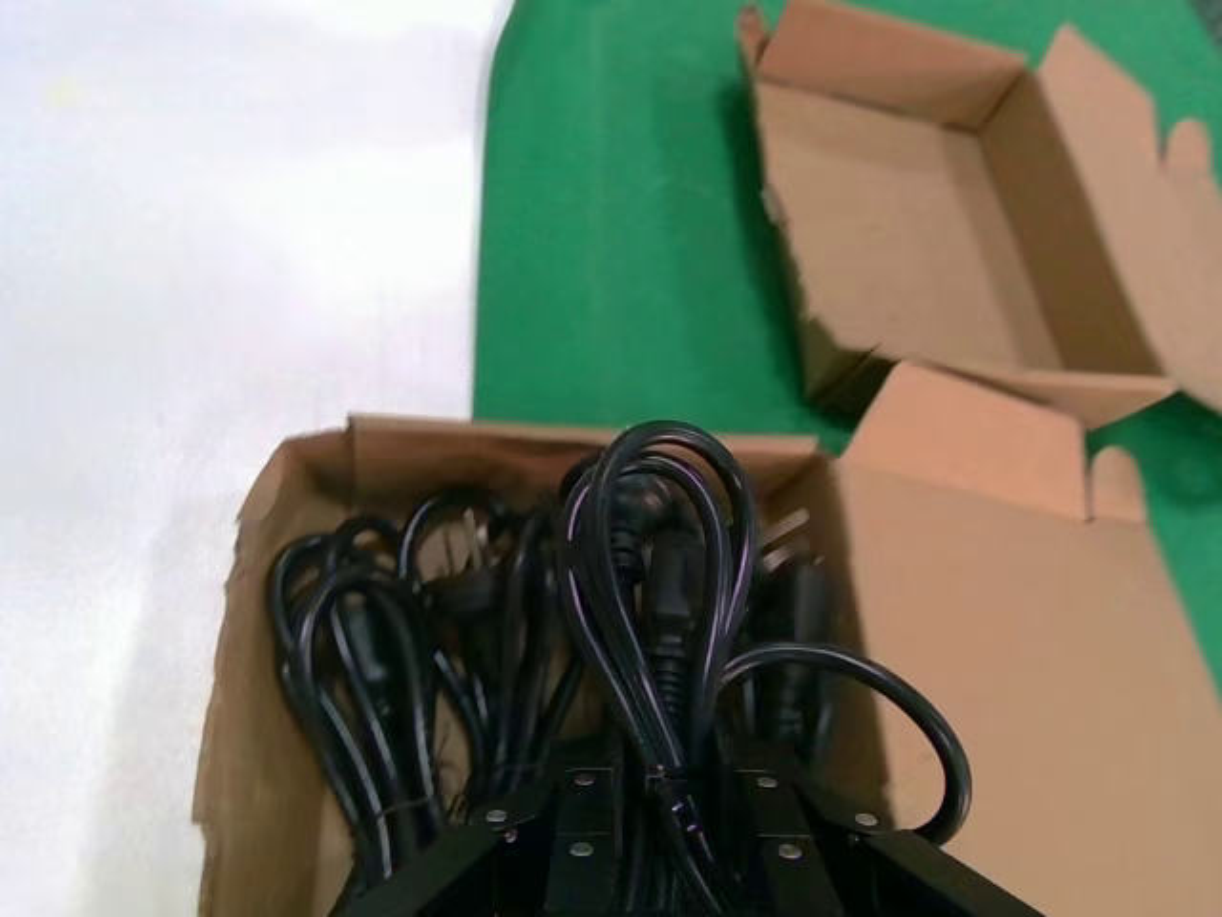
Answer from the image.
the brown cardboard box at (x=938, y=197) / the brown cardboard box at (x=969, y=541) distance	0.26 m.
